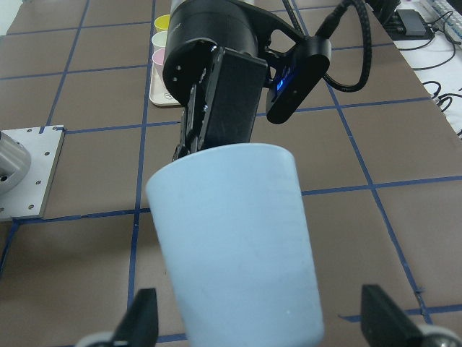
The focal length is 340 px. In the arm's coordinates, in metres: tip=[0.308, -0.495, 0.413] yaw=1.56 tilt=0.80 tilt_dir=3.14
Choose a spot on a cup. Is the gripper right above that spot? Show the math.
Cup: at (227, 204)
Spot straight below the gripper: (257, 294)
Offset right in the image ≈ -0.013 m
Offset up in the image ≈ 0.028 m
Image right, in the arm's axes = (cos(yaw), sin(yaw)) = (cos(1.56), sin(1.56)) = (0.011, 1.000)
Image up, in the arm's axes = (-sin(yaw), cos(yaw)) = (-1.000, 0.011)
Move = offset right · image right + offset up · image up = -0.013 · (0.011, 1.000) + 0.028 · (-1.000, 0.011) = (-0.028, -0.013) m
Goal = tip + move = (0.308, -0.495) + (-0.028, -0.013) = (0.280, -0.508) m
Distance to move = √((-0.028)² + (-0.013)²) = 0.031 m
Lined up (within 0.02 m)? 0.031 ≥ 0.02, so no
